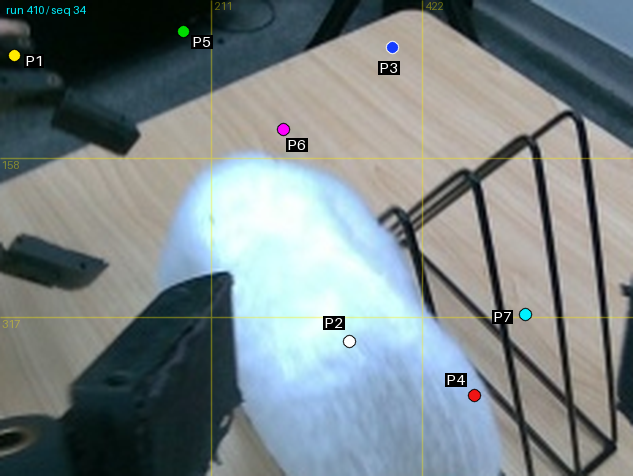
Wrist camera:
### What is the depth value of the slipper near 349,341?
18.7 cm

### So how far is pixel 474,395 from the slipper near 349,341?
4.7 cm

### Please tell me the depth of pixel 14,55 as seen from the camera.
30.4 cm

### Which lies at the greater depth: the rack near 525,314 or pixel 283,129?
Pixel 283,129

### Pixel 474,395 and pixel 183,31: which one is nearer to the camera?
Pixel 474,395

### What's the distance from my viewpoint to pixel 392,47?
56.7 cm

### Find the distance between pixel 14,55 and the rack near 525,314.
31.9 cm

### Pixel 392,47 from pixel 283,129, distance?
15.0 cm

